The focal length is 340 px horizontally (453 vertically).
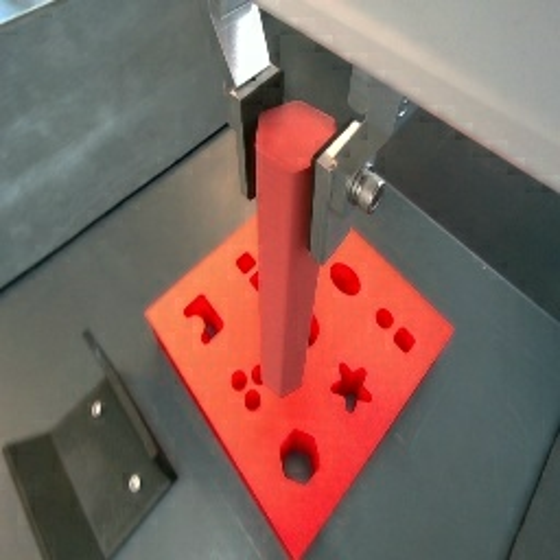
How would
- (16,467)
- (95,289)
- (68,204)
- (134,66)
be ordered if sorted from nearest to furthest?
(16,467), (95,289), (68,204), (134,66)

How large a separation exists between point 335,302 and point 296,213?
247 millimetres

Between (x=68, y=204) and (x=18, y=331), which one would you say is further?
(x=68, y=204)

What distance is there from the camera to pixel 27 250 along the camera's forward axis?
0.437 meters

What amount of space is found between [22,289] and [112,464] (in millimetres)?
226

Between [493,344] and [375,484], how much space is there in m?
0.196

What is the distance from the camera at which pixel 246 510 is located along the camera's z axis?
321 millimetres

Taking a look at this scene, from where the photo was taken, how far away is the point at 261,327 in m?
0.195

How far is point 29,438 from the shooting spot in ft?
1.076

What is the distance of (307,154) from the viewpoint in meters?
0.120

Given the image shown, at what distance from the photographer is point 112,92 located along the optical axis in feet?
1.578

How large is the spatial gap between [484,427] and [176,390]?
33.0cm

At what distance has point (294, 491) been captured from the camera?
285mm

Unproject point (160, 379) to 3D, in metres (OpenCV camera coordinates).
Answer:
(-0.125, 0.083, 0.377)

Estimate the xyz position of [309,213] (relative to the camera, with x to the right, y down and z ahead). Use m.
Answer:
(0.014, -0.019, 0.132)

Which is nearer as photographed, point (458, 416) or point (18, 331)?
point (458, 416)

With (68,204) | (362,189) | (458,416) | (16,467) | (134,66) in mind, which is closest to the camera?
(362,189)

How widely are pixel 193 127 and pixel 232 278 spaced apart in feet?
0.837

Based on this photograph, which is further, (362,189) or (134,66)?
(134,66)

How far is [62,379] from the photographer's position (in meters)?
0.377

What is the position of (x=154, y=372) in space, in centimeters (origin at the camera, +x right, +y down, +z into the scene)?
(-13.4, 7.8, 38.1)

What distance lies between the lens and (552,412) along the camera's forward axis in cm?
36.4

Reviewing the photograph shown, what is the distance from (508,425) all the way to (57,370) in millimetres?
493
